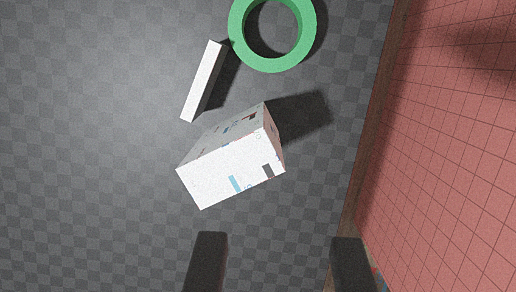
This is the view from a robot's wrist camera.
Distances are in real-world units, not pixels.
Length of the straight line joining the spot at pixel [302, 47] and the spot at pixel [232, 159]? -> 18.2 centimeters
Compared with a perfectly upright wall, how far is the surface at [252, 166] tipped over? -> 90°
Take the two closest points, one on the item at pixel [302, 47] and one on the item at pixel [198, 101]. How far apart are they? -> 0.8 centimeters
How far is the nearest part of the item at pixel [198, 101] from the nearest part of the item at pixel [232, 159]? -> 2.6 centimeters
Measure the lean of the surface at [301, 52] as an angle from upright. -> 90°
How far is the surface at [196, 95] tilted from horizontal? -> 0°
